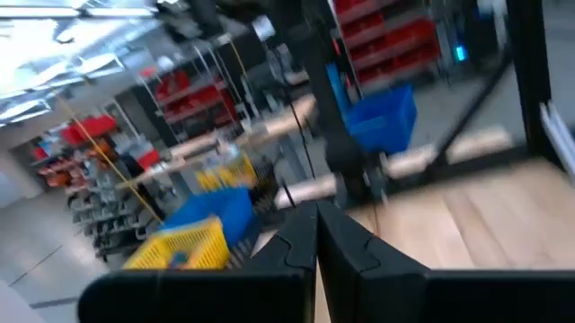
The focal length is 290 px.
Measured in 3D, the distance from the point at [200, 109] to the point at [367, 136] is three hundred forty-nine centimetres.
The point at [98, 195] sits two hundred seventy-four centimetres from the camera.
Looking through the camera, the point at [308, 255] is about seven centimetres away.
